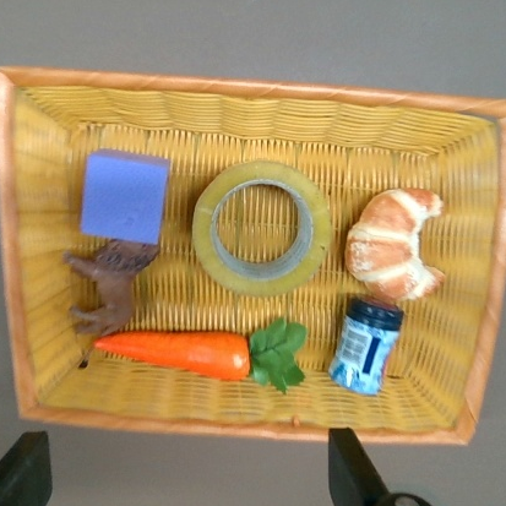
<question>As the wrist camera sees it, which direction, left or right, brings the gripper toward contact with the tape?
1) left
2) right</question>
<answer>2</answer>
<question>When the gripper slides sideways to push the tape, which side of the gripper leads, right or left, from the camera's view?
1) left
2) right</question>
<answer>2</answer>
